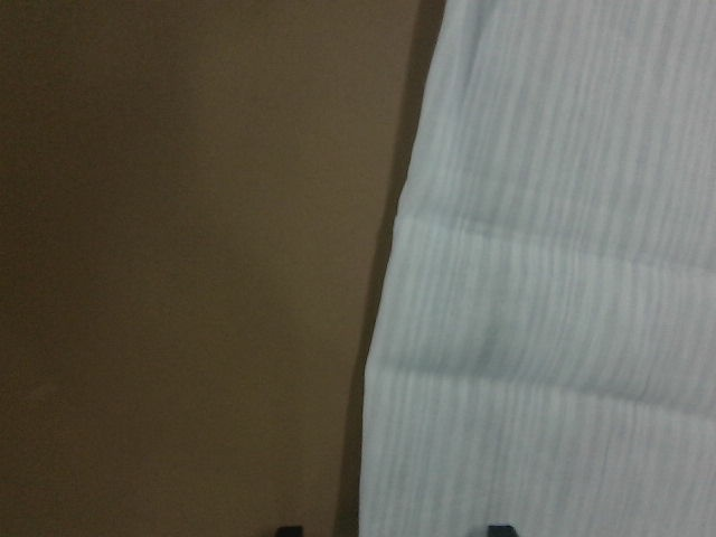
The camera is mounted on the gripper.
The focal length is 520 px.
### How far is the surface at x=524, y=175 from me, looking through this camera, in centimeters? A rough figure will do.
15 cm

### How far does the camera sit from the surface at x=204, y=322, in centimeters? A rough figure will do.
15 cm

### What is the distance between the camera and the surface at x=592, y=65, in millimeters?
153 mm

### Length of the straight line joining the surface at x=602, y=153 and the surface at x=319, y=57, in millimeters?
87 mm

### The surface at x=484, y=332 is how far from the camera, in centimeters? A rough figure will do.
15 cm

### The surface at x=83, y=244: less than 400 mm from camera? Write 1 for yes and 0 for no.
1

